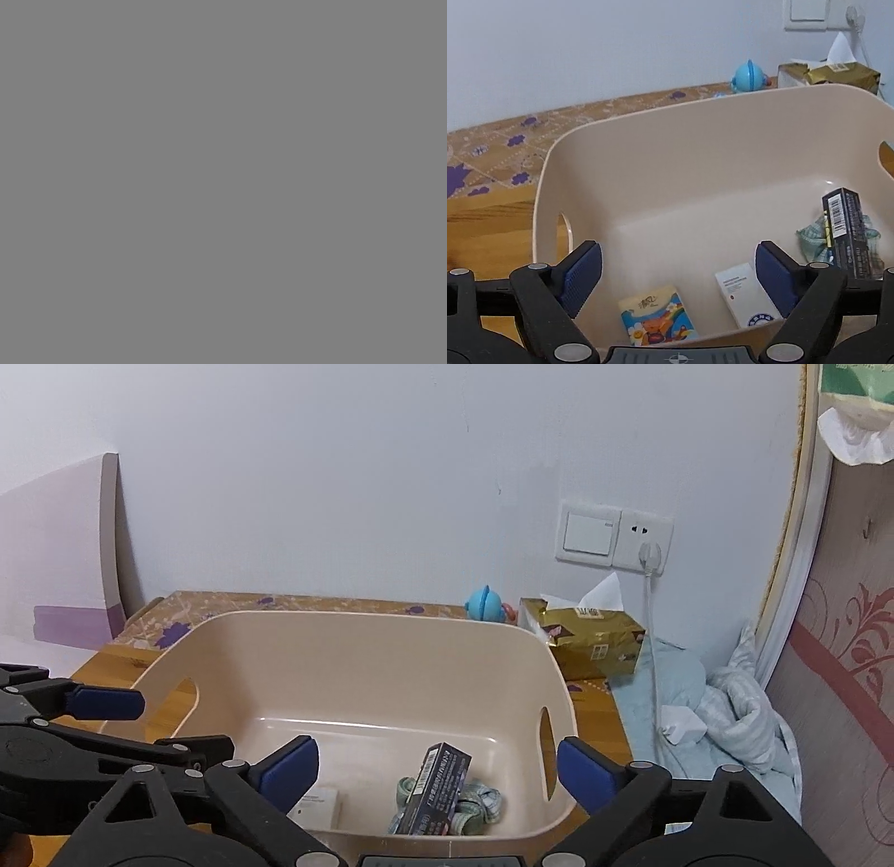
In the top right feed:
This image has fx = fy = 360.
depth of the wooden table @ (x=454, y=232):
371 mm
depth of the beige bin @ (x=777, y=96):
313 mm
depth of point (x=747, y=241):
330 mm
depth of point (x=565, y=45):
518 mm
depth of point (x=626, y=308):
263 mm
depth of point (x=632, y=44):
536 mm
